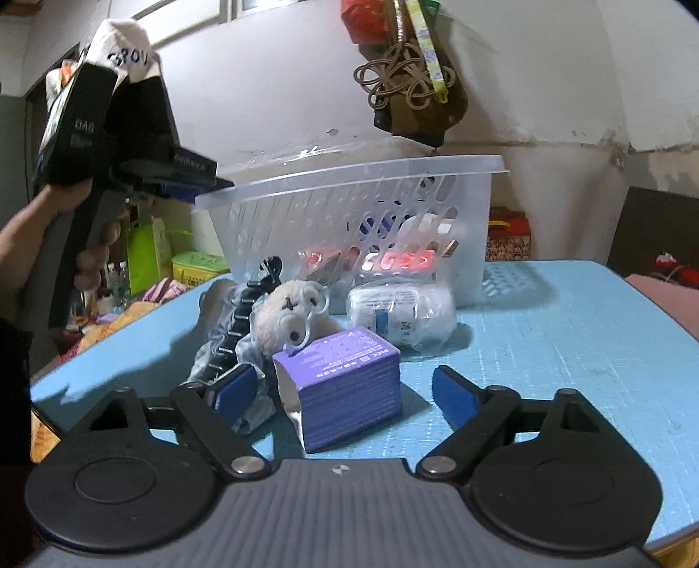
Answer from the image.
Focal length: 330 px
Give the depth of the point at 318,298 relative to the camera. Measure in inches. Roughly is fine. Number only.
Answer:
7
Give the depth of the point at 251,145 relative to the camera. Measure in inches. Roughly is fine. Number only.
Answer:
44
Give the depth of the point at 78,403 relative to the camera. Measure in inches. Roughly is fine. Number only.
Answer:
7
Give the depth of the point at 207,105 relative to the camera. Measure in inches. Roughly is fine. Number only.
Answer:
42
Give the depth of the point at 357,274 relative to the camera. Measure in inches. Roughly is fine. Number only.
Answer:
11
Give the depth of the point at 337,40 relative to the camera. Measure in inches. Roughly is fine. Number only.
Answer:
36
